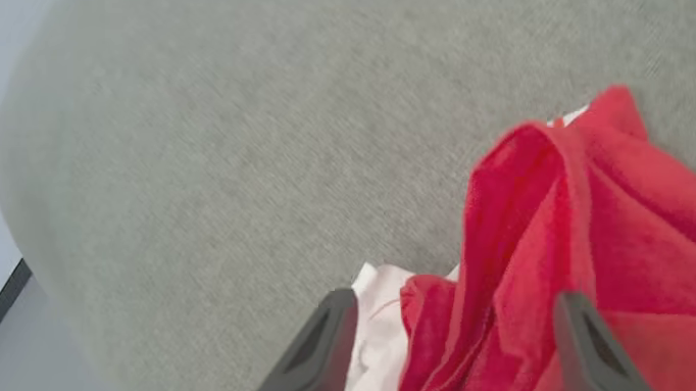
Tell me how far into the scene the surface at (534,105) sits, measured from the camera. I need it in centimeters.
The camera is 17.7 centimeters from the surface at (534,105).
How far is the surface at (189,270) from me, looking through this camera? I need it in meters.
Estimated at 0.263 meters.
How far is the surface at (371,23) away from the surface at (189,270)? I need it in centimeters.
It comes to 14.6 centimeters.
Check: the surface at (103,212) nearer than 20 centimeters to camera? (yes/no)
no
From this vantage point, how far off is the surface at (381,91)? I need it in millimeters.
Roughly 217 millimeters from the viewpoint.
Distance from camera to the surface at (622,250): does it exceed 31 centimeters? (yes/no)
no
